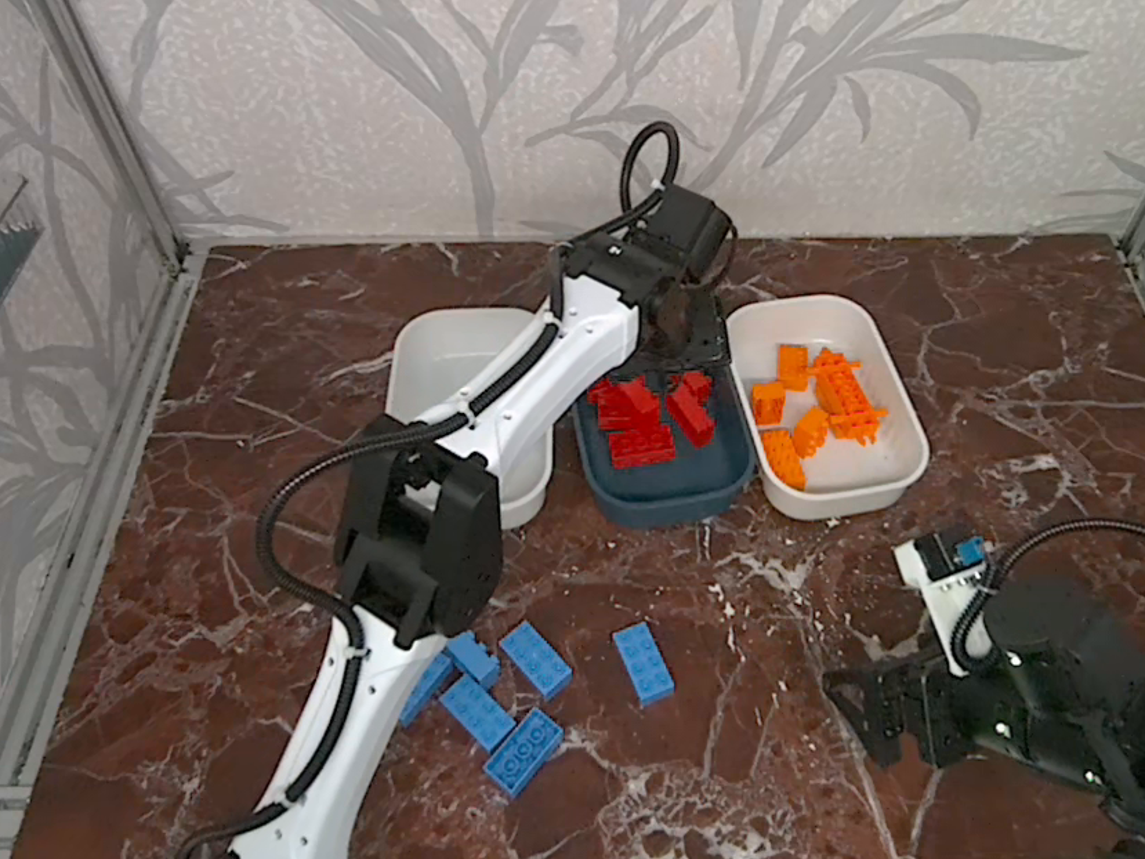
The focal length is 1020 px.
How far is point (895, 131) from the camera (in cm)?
115.7
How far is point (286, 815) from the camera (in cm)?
64.4
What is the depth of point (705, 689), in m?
0.893
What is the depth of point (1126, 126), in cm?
115.0
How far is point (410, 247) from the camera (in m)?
1.234
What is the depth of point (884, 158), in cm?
118.7
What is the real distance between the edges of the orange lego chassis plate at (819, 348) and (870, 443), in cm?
11.2
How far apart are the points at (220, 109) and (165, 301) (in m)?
0.260
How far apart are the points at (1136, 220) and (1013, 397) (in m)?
0.323
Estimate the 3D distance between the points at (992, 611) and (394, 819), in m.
0.513
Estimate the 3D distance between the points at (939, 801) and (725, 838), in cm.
17.9
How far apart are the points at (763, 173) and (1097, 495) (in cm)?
50.2
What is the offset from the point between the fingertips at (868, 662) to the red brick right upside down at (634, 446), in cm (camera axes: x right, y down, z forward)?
-16.8, -13.1, 26.3
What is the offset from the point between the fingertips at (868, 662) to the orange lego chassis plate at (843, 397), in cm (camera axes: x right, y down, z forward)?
4.4, -18.0, 27.8
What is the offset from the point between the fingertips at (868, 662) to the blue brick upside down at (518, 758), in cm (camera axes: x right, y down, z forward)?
-26.7, 10.4, 7.7
